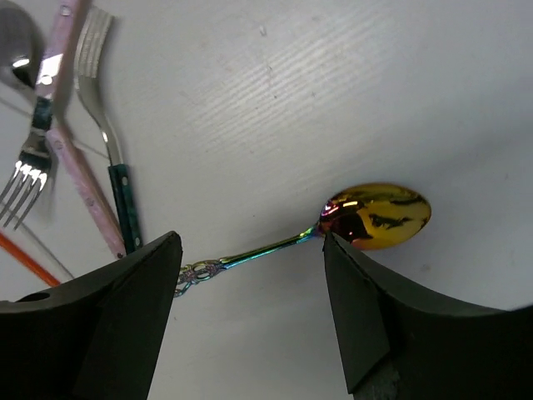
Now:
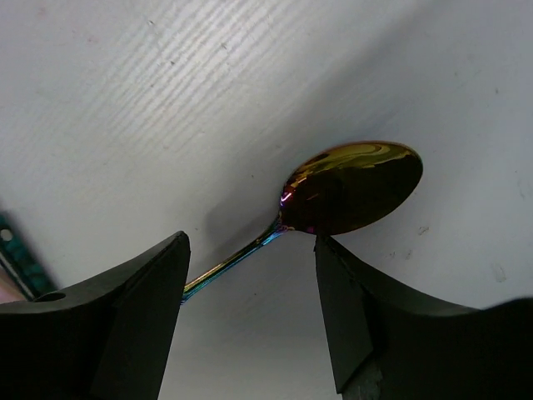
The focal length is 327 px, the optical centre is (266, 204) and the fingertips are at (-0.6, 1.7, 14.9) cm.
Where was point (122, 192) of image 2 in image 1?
[211, 174]
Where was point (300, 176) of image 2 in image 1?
[342, 197]
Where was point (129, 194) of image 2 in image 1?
[215, 177]
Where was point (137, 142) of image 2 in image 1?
[233, 143]
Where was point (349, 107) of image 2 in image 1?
[390, 158]
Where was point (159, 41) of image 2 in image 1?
[271, 80]
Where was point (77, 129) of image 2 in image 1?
[197, 123]
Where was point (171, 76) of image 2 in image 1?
[272, 105]
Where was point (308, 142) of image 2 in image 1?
[354, 175]
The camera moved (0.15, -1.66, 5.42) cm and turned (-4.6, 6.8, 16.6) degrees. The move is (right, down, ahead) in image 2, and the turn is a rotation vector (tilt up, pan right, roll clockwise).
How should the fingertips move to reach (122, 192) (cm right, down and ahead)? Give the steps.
Same point in image 1: (211, 174)
Lens distortion: small
Without the rotation = (211, 174) rotated by (4.6, -6.8, -16.6) degrees = (159, 170)
Disparity in x = 159 − 122 = 37 px
Pixels from centre = 159 − 266 = -107 px
Depth = (focal length × move right − pixels from centre × move ahead) ÷ disparity = (327 × 0.15 − (-107) × 5.42) ÷ 37 = (49.05 − (-579.94)) ÷ 37 = 628.99 ÷ 37 = 17.0 cm
Right of the camera = (x − centre x) × depth ÷ focal length = (122 − 266) × 17.0 ÷ 327 = -7.5 cm
Down from the camera = (y − centre y) × depth ÷ focal length = (192 − 204) × 17.0 ÷ 327 = -0.6 cm
From the fingertips = (right, down, depth) − fingertips = (-7.5, -0.6, 17.0) − (-0.6, 1.7, 14.9) = (-6.9, -2.3, 2.1) cm
If I closed now, would that point be between the fingertips? no
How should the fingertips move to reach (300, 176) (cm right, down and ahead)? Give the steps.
Same point in image 1: (342, 197)
Lens distortion: small
Without the rotation = (342, 197) rotated by (4.6, -6.8, -16.6) degrees = (294, 156)
Disparity in y = 156 − 176 = -20 px
Pixels from centre = 156 − 204 = -48 px
Depth = (focal length × move down − pixels from centre × move ahead) ÷ disparity = (327 × (-1.66) − (-48) × 5.42) ÷ (-20) = (-542.82 − (-260.16)) ÷ (-20) = -282.66 ÷ (-20) = 14.1 cm
Right of the camera = (x − centre x) × depth ÷ focal length = (300 − 266) × 14.1 ÷ 327 = 1.5 cm
Down from the camera = (y − centre y) × depth ÷ focal length = (176 − 204) × 14.1 ÷ 327 = -1.2 cm
From the fingertips = (right, down, depth) − fingertips = (1.5, -1.2, 14.1) − (-0.6, 1.7, 14.9) = (2.1, -2.9, -0.8) cm
If I closed now, would that point be between the fingertips? no
